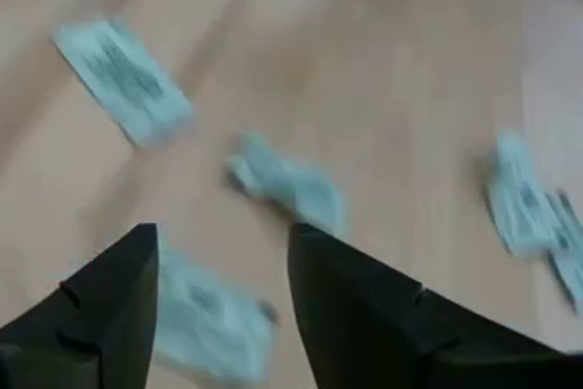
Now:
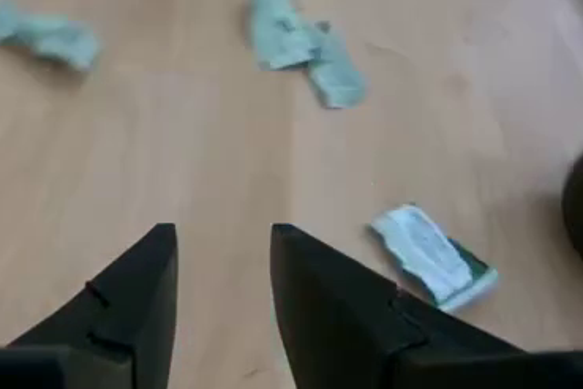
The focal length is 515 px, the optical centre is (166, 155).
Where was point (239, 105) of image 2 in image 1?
[486, 298]
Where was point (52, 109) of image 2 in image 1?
hidden
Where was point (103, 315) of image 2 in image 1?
on the gripper
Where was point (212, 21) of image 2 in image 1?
[449, 179]
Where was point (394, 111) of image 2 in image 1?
out of view
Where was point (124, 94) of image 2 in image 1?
hidden
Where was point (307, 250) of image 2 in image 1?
on the gripper
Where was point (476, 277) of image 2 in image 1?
out of view
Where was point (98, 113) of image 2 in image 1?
hidden
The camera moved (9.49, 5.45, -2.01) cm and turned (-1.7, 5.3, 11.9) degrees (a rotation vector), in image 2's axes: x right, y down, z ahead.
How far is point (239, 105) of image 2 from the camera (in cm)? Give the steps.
In image 1: (486, 298)
Lens distortion: small
Without the rotation = (486, 298) rotated by (1.7, -5.3, -11.9) degrees = (441, 215)
Parallax in x = 441 - 239 = 202 px
Pixels from centre = 441 - 166 = 275 px
Depth = (focal length * move right - pixels from centre * move ahead) / parallax = (515 * 9.49 - 275 * (-2.01)) / 202 = (4887.35 - (-552.75)) / 202 = 5440.1 / 202 = 26.9 cm
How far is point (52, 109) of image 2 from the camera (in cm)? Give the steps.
In image 1: hidden, so can't triangulate
Estimated depth ~ 22.5 cm
